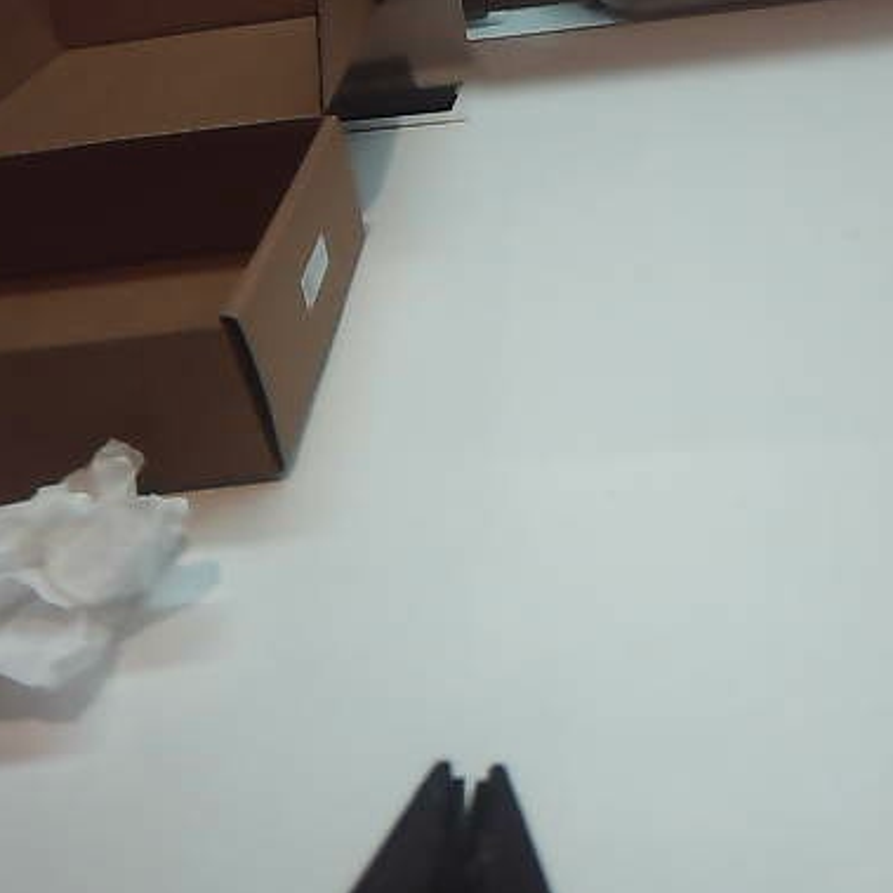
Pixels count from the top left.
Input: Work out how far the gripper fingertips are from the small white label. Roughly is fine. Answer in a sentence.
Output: Measured at the fingertips, my distance to the small white label is 34 centimetres.
